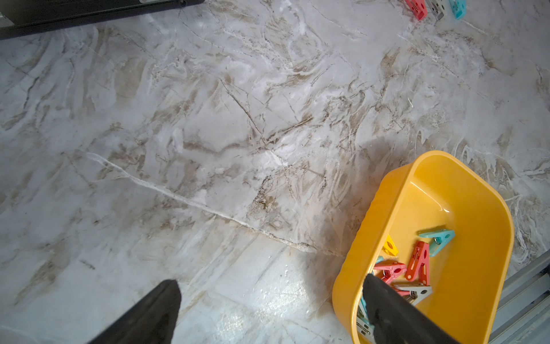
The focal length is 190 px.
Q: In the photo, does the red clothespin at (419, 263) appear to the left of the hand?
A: no
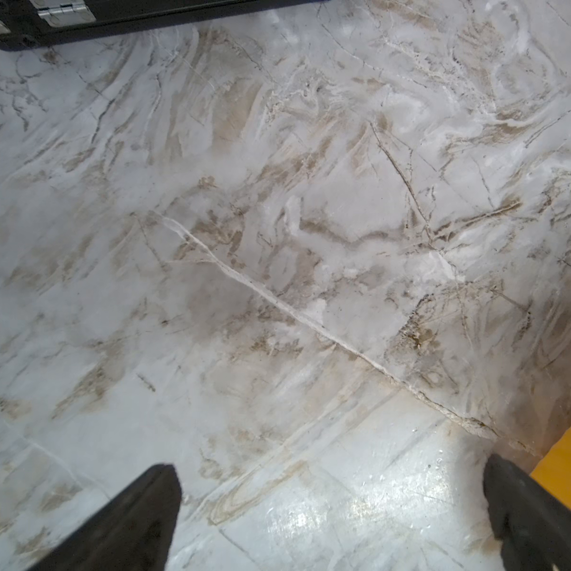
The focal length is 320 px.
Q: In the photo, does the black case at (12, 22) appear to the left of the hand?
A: yes
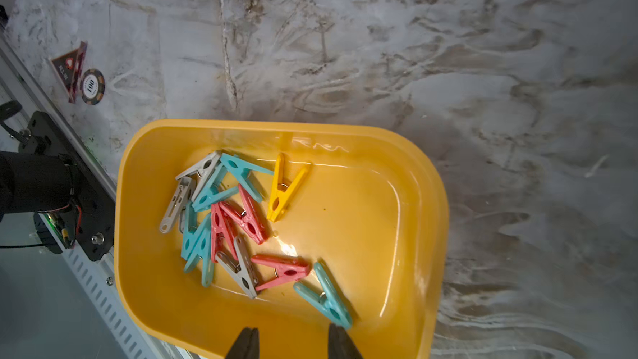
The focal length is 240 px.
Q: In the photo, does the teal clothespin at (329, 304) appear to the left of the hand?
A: no
